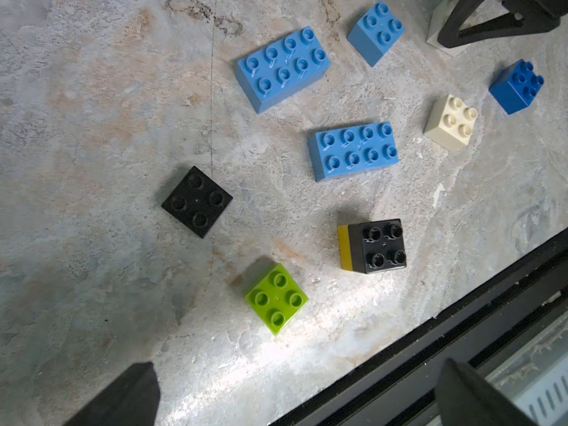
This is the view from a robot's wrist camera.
To point right at the long blue brick seen at [282, 69], I need to shift 1 cm to the left and 8 cm up.
The distance separating the lime green brick seen at [276, 299] from the fingertips is 10 cm.
Depth-wise, along the approach, the long blue brick seen at [282, 69] lies in front of the fingers by 16 cm.
